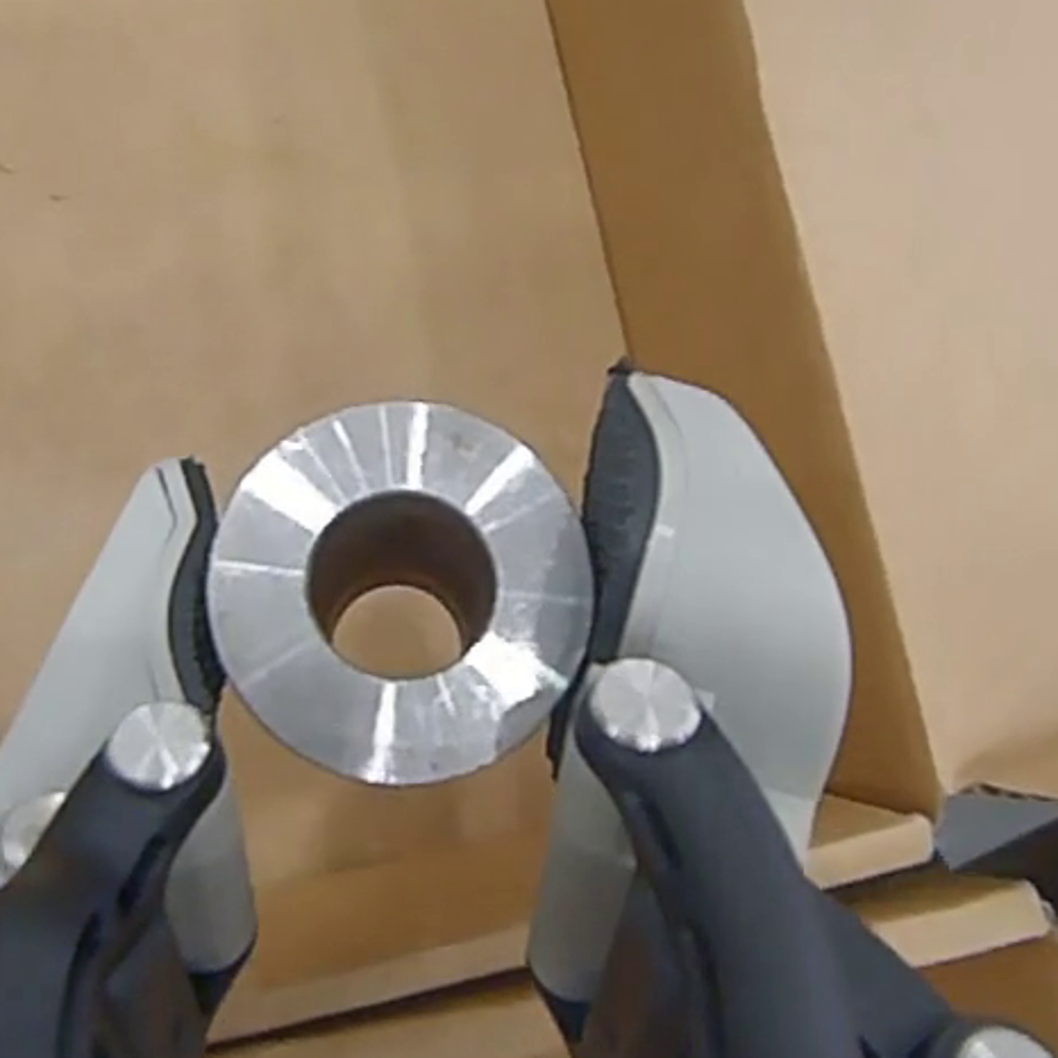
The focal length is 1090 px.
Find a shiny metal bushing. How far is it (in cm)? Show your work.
Pixel: (421, 498)
Edges: (211, 628), (586, 560)
Size in the image = √((586 - 211)² + (628 - 560)²) = 381 px
Real size ≈ 3.9 cm
Distance = focal length × real size / size in the image = 1090 × 3.9 / 381 = 11.2 cm
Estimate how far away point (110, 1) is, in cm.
24.5
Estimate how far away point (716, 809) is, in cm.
8.2
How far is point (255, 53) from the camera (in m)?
0.247
